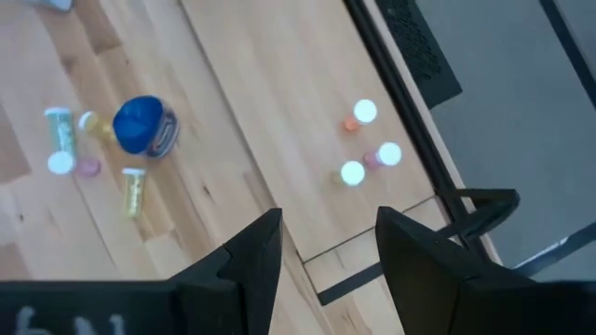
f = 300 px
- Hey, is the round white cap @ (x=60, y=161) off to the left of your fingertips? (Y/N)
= Y.
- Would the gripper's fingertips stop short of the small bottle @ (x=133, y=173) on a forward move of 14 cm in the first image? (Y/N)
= Y.
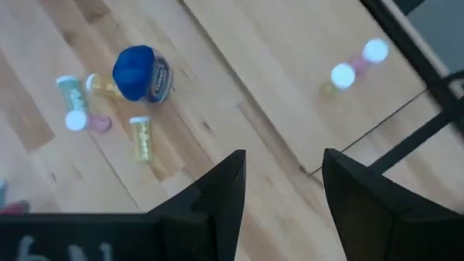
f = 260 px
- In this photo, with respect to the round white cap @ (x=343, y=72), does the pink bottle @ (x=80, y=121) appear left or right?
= left
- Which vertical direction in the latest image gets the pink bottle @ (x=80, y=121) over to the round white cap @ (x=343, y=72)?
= up
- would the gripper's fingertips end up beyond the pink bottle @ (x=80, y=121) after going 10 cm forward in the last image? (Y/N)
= N.
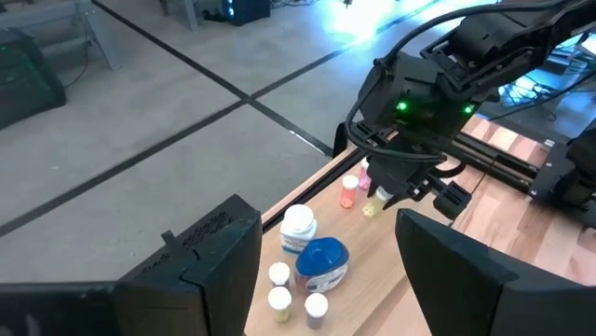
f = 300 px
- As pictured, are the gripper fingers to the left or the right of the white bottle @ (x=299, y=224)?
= right
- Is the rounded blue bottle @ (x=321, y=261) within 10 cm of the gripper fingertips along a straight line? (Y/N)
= N.
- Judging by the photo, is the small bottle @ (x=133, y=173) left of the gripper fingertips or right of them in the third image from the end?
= left
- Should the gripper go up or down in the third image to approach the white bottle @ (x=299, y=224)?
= down
